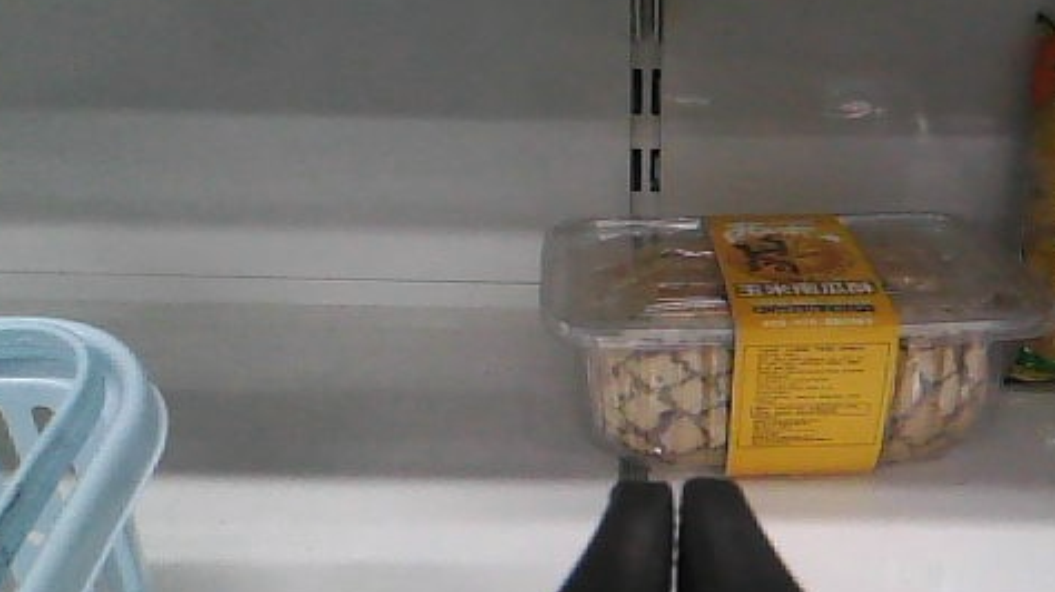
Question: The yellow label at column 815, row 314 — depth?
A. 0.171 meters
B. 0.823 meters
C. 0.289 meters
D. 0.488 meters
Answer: D

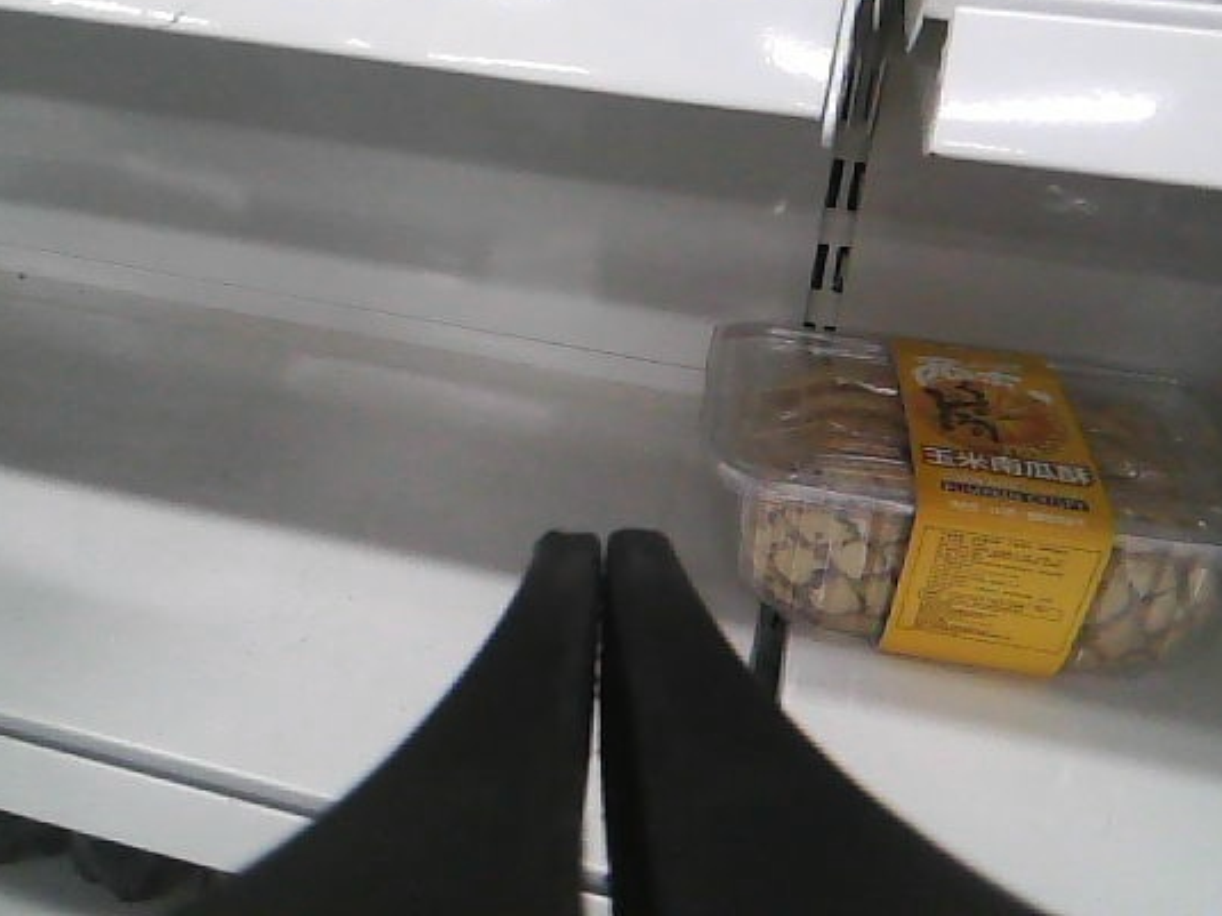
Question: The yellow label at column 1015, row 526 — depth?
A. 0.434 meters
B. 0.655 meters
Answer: A

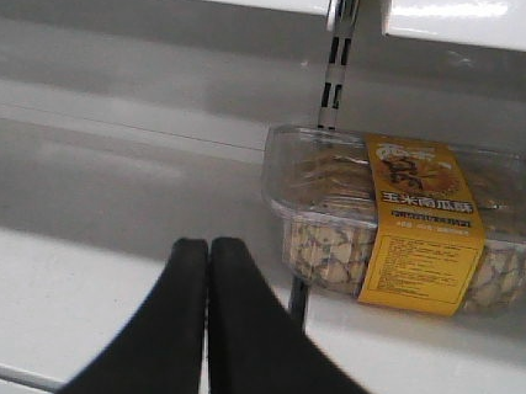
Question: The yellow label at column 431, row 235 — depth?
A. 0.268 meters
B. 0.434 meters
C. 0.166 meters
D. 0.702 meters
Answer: B

